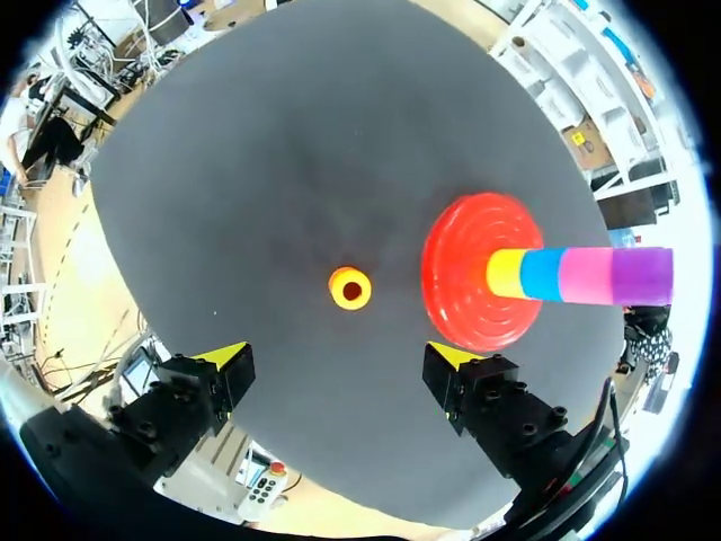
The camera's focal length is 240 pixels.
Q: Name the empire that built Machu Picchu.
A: The Inca Empire
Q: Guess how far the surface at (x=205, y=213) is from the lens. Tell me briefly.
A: The depth is 0.210 m.
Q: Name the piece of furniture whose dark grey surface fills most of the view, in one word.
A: Table
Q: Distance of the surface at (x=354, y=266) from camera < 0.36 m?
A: Yes
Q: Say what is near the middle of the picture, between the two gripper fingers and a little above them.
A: It is a small yellow-orange cylinder with a hole in its top.
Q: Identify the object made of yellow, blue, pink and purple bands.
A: It is a stack of colored cylindrical pieces standing on a round base.
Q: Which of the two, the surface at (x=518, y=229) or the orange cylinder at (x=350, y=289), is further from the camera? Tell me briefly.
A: It's the surface at (x=518, y=229).
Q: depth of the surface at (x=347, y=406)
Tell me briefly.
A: The depth is 0.215 m.
